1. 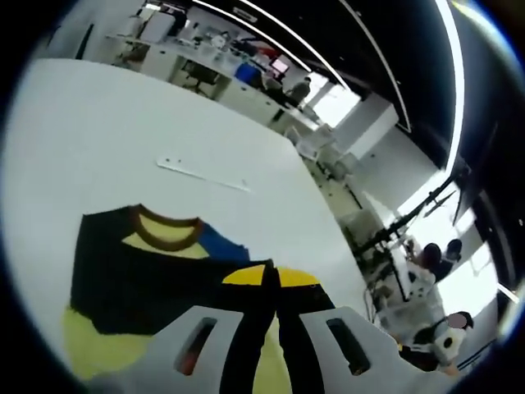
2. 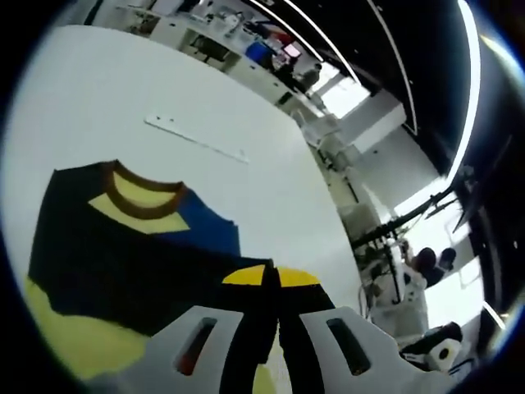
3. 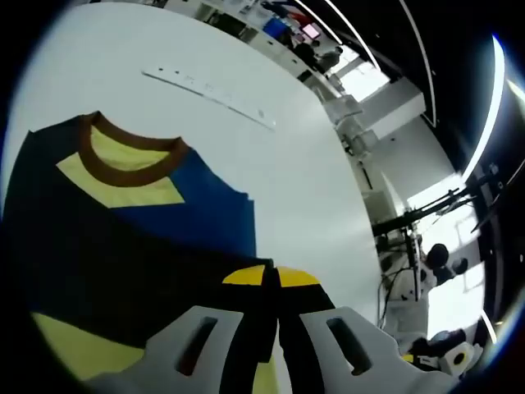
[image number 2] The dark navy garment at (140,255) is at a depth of 14.8 cm.
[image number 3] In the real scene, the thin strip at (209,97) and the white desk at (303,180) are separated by 24.2 cm, point to point.
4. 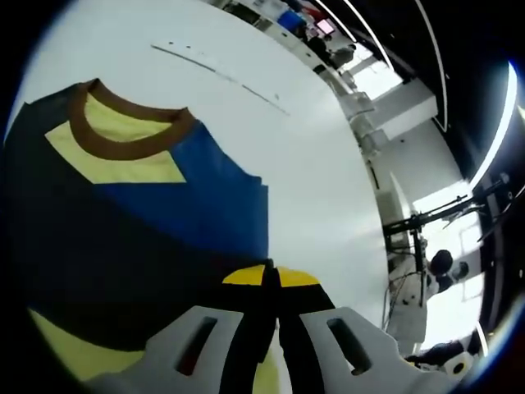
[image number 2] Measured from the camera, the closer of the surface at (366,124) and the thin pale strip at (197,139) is the thin pale strip at (197,139).
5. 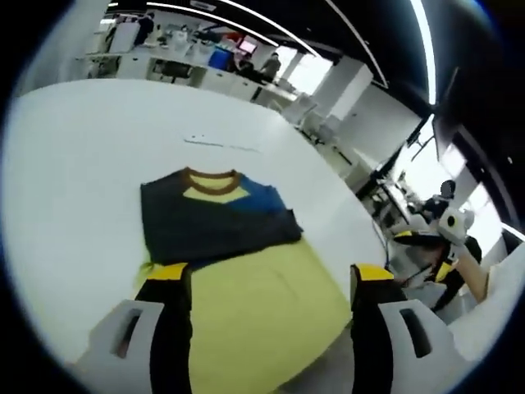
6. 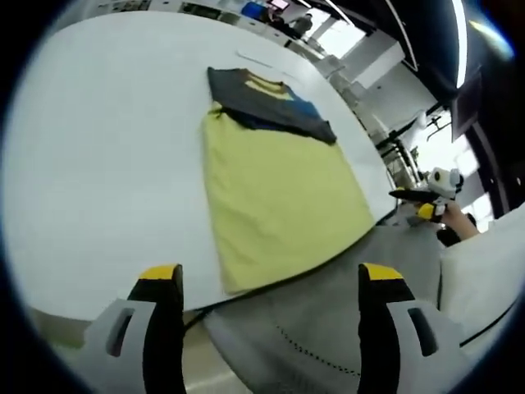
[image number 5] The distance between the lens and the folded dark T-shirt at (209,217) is 30.4 cm.
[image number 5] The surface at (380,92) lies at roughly 352.7 cm from the camera.
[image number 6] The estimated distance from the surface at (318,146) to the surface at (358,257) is 25.0 cm.
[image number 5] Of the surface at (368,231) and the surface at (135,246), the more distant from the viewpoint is the surface at (368,231).
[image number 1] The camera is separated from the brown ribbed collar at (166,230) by 26.4 cm.
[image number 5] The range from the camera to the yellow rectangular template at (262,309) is 23.1 cm.
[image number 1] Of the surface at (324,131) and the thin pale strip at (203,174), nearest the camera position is the thin pale strip at (203,174).
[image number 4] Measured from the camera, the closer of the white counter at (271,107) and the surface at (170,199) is the surface at (170,199).
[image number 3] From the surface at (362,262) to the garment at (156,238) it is 46.4 cm.
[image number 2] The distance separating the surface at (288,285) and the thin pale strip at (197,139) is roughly 35.9 cm.
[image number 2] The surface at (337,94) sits 512.8 cm from the camera.
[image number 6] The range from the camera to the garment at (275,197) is 22.9 cm.
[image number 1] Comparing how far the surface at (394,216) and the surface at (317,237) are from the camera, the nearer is the surface at (317,237).
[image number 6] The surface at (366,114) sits 397.4 cm from the camera.
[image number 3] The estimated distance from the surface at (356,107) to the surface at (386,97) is 224.8 cm.
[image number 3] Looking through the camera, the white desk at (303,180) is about 34.4 cm away.
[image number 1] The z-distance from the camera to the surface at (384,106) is 308.5 cm.
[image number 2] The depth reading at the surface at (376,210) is 177.7 cm.
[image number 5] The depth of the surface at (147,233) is 21.6 cm.
